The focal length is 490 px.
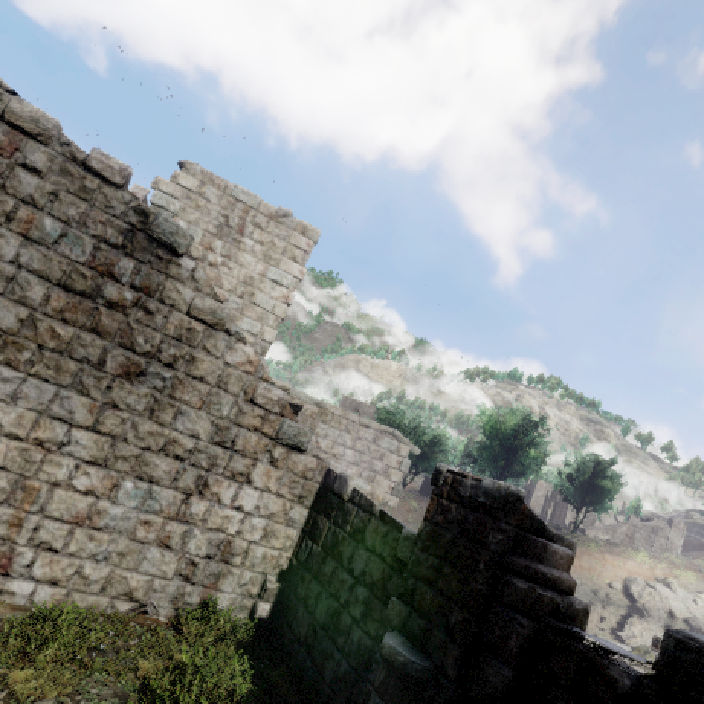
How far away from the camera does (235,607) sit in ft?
28.5

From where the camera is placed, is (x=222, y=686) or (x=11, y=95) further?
(x=11, y=95)

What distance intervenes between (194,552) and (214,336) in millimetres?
3842

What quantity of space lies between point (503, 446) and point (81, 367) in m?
47.5

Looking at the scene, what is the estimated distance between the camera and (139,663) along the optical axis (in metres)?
6.48

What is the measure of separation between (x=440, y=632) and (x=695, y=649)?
2455mm

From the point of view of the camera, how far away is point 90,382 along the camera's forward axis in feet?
26.2

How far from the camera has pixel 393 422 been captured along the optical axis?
57.4 metres

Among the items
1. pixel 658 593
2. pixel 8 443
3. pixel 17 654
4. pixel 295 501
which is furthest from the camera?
pixel 658 593

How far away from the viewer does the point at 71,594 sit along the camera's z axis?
7.71 m

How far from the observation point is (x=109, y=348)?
8.12 metres

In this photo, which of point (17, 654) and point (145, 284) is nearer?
point (17, 654)

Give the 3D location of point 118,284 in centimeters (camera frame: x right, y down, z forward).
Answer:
(-385, -109, 824)

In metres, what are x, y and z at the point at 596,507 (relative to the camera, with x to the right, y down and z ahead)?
(27.53, 17.65, 53.53)

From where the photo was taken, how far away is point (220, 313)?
894 cm

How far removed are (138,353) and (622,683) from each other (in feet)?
25.6

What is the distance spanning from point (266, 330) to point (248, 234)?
2794 mm

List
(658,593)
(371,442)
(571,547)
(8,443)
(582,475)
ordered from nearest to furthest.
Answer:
(571,547) → (8,443) → (371,442) → (658,593) → (582,475)

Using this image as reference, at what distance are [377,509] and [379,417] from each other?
50.5m

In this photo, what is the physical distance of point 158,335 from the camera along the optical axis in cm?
848

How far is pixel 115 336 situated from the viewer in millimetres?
8177

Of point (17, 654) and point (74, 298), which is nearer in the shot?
point (17, 654)

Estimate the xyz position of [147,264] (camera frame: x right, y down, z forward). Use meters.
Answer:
(-3.46, -1.45, 8.46)
